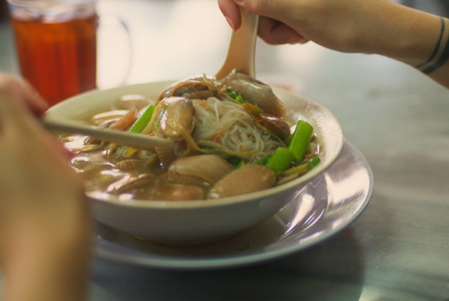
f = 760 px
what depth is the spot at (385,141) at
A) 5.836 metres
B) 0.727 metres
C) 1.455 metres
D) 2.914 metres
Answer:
B
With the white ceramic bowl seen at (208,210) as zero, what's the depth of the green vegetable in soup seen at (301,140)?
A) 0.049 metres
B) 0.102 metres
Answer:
B
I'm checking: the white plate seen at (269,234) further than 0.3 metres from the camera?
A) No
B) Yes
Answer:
B
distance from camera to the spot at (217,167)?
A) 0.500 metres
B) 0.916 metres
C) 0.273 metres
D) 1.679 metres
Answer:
A
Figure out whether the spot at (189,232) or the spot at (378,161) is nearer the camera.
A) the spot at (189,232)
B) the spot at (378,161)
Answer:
A
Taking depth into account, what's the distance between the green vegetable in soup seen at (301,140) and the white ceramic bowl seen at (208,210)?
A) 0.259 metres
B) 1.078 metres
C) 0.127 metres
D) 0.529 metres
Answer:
C
